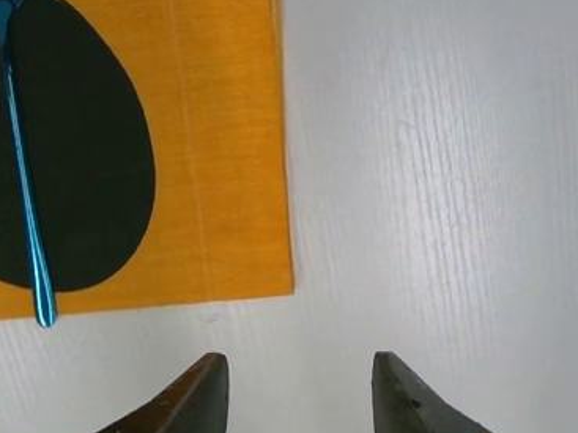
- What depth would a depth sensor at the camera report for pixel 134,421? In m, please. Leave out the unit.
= 0.098
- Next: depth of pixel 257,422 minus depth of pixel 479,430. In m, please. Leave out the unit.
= 0.265
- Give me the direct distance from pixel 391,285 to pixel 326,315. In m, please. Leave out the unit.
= 0.039
